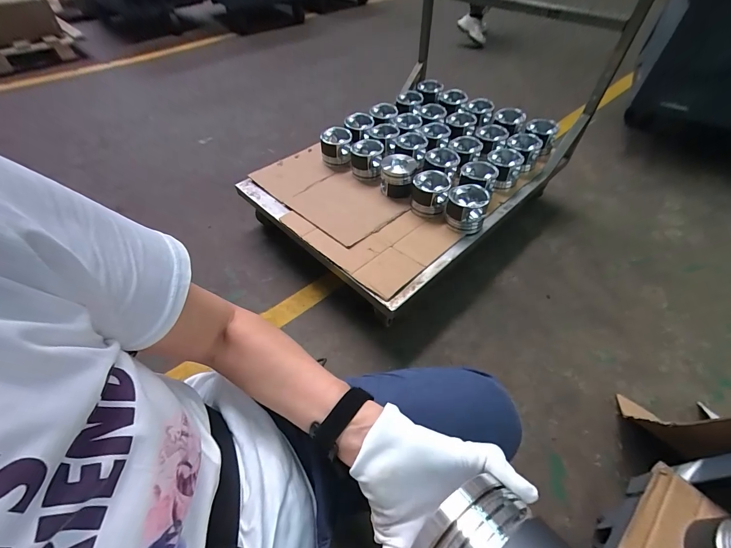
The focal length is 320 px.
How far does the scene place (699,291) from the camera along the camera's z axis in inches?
40.33

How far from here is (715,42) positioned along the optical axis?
1144 mm

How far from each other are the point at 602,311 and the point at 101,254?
1194 mm

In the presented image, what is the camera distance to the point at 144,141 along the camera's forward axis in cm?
160.2

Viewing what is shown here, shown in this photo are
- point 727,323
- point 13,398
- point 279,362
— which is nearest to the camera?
point 13,398

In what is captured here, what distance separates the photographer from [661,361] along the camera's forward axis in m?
0.883

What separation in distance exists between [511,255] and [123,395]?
113.7 cm

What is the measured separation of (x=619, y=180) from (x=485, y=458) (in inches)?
58.43

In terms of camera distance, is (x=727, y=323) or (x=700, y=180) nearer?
(x=727, y=323)

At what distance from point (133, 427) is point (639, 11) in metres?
1.409

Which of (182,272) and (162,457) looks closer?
(162,457)

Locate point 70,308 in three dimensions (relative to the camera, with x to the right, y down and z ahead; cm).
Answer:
(-16.5, 1.9, 18.0)

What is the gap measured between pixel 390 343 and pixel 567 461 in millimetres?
486

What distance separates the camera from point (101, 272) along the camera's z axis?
203mm

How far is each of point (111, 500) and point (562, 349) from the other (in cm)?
102.3

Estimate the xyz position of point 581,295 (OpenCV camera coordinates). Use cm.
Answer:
(68.4, 6.9, 102.6)

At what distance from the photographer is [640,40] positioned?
1691 millimetres

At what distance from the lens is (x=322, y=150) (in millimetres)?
1134

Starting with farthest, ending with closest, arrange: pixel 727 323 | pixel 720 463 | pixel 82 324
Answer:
pixel 727 323
pixel 720 463
pixel 82 324

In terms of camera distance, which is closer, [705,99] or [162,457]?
[162,457]

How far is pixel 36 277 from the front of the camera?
164mm

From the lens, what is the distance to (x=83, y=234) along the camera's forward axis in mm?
201

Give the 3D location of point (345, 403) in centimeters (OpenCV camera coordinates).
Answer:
(-2.0, 12.9, 32.3)
